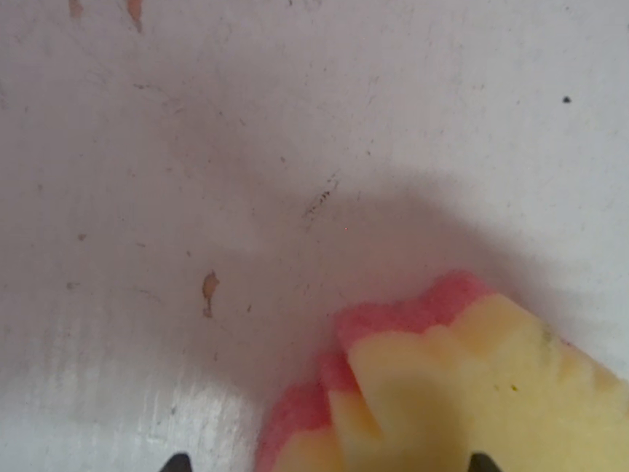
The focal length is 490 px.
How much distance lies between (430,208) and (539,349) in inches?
1.67

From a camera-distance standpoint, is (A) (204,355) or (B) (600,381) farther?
(A) (204,355)

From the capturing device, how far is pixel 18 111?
0.108 m

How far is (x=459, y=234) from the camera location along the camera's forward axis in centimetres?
13.0

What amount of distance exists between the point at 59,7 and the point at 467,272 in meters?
0.115

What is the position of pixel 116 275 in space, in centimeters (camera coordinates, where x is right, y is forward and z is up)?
(-4.7, 11.9, -0.8)

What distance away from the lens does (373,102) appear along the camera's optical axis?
0.119 meters

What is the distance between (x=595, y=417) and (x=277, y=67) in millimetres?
101

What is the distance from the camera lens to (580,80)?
126 mm

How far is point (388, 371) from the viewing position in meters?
0.102

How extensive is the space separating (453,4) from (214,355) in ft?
0.334

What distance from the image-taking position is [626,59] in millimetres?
128

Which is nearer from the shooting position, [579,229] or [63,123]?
[63,123]

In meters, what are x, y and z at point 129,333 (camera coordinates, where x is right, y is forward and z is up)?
(-0.045, 0.122, -0.022)

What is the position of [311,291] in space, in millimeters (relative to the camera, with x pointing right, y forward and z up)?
(-1, 127, -13)

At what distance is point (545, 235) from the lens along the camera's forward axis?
0.134 metres

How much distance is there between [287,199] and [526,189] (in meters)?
0.065

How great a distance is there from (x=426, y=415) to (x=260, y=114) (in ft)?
0.236

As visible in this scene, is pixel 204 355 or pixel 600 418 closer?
pixel 600 418

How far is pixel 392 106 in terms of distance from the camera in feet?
0.394

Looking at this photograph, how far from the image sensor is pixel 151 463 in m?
0.130
